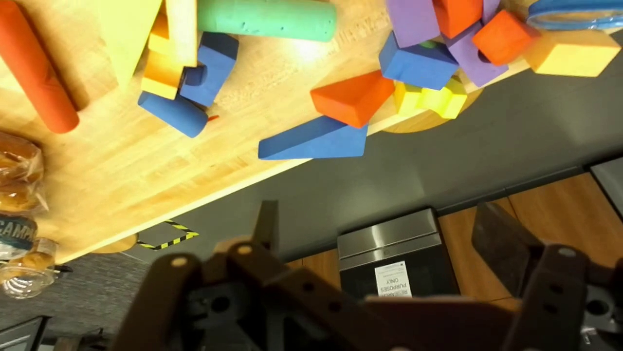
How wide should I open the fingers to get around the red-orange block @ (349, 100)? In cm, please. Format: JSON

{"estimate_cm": 6.0}

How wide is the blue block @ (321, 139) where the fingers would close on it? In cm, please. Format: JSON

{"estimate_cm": 5.1}

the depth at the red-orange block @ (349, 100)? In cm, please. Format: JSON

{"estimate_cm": 41.7}

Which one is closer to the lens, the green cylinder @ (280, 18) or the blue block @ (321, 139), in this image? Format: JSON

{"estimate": "green cylinder"}

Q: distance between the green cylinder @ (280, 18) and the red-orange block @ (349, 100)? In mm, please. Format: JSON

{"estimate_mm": 128}

